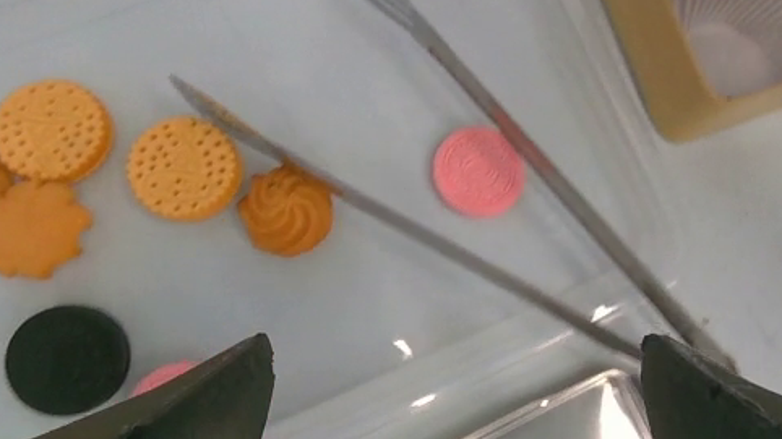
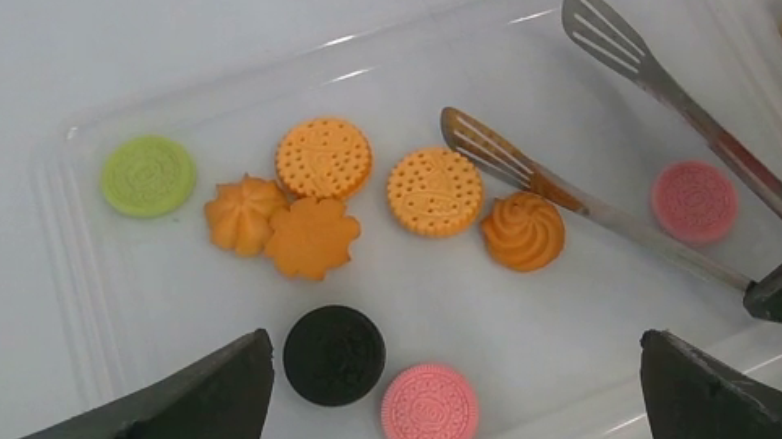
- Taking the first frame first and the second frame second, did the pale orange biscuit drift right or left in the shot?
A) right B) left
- A)
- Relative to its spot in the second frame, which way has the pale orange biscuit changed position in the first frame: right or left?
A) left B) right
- A)
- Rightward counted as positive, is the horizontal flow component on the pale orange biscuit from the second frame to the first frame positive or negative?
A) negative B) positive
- A)
